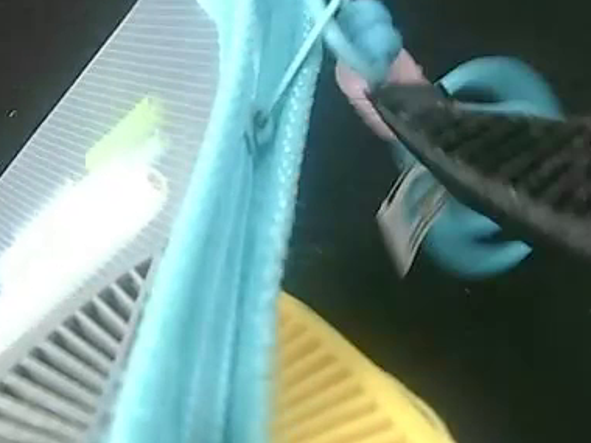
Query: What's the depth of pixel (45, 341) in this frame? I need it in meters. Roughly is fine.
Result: 0.10 m
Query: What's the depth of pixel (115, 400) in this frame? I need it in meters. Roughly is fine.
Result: 0.09 m
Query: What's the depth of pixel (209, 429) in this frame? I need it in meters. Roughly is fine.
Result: 0.10 m
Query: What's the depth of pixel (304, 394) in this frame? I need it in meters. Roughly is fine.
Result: 0.10 m
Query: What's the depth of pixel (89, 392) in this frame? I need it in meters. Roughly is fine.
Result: 0.09 m
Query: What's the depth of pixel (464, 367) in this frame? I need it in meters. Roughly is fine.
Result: 0.24 m
